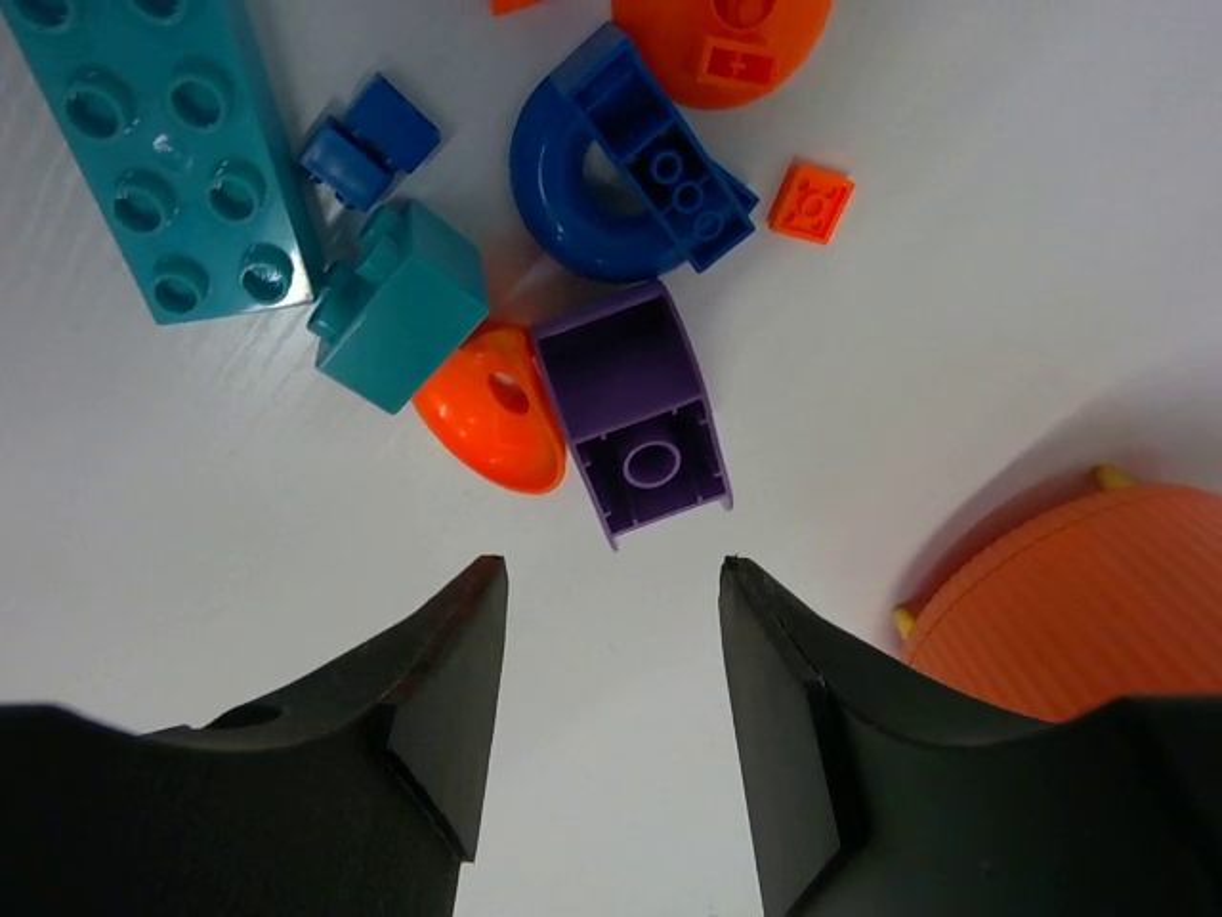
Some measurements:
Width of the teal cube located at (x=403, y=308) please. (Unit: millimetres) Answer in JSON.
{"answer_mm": 41}
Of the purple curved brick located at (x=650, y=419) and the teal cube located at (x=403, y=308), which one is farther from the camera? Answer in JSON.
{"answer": "purple curved brick"}
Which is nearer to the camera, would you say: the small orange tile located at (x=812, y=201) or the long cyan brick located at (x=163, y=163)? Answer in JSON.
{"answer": "long cyan brick"}
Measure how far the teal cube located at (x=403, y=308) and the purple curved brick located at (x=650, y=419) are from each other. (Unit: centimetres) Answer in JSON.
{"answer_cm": 5.7}
